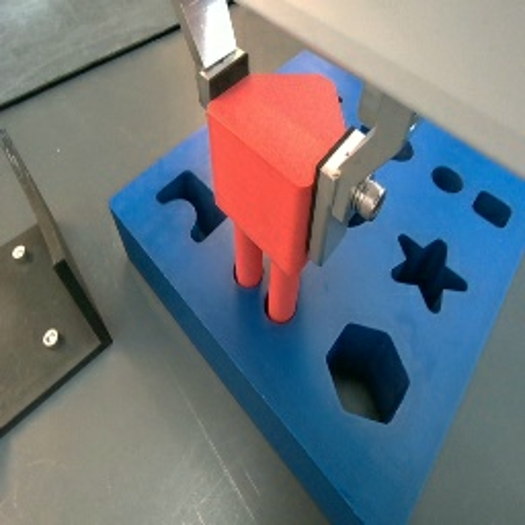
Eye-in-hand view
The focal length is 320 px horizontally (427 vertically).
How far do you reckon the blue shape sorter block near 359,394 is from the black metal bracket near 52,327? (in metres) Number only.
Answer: 0.218
